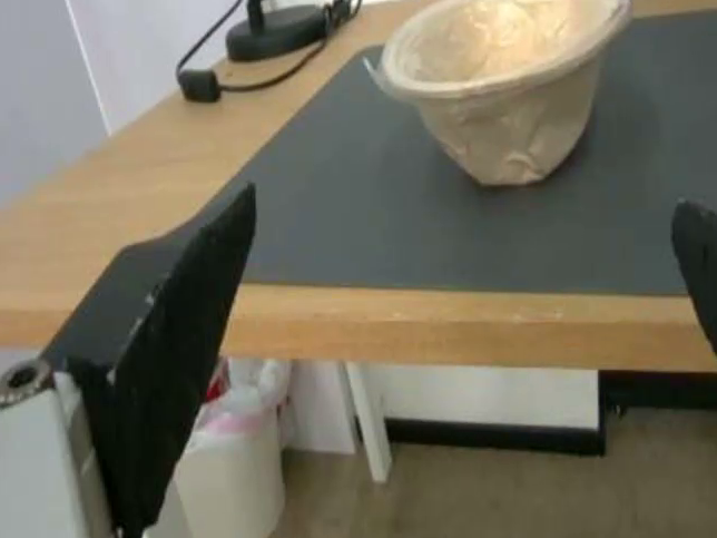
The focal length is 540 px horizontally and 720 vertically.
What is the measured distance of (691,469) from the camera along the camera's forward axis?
103.2cm

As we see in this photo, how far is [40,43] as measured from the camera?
1007mm

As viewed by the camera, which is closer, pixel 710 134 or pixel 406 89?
pixel 406 89

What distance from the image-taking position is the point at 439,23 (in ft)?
1.251

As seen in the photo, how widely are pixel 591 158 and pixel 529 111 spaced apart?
0.274 ft

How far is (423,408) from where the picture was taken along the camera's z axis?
123.5 centimetres

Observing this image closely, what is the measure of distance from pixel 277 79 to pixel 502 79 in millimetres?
410

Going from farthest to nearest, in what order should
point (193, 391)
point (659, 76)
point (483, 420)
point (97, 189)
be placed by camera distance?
point (483, 420), point (97, 189), point (659, 76), point (193, 391)

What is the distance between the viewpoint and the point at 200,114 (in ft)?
1.977

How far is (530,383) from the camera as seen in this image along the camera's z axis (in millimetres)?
1112

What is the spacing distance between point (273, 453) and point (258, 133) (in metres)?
0.767

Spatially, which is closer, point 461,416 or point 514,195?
point 514,195

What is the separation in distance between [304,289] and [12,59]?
89.5cm

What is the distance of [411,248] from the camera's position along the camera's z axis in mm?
313

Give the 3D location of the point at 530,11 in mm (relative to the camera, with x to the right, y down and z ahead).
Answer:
(133, -149, 397)

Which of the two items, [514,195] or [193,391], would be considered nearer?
[193,391]

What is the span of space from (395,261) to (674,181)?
166mm

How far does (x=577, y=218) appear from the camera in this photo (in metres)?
0.293

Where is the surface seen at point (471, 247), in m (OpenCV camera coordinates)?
(0.064, -0.009, 0.298)

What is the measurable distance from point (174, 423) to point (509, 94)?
21.0 cm

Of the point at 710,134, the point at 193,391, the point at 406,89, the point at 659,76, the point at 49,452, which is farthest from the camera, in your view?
the point at 659,76

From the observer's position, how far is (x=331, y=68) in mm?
619

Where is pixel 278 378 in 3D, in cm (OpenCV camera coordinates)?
(-16.2, 17.0, 117.5)
